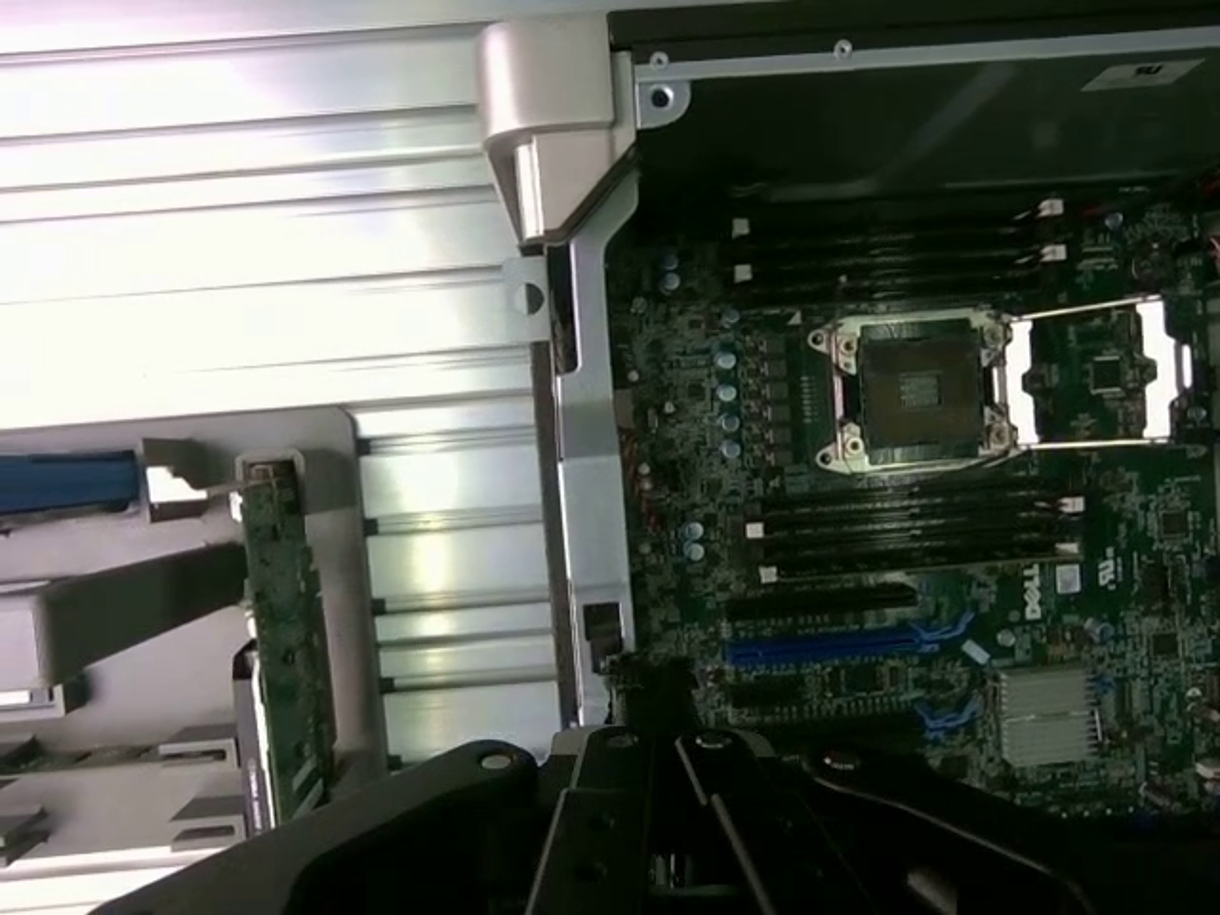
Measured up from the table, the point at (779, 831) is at 11 in.
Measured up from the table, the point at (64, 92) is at 0 in.
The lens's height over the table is 15 in.
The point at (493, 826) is 11 in above the table.
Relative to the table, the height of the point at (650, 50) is 7 in.
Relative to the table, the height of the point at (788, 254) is 1 in.
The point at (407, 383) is 0 in above the table.
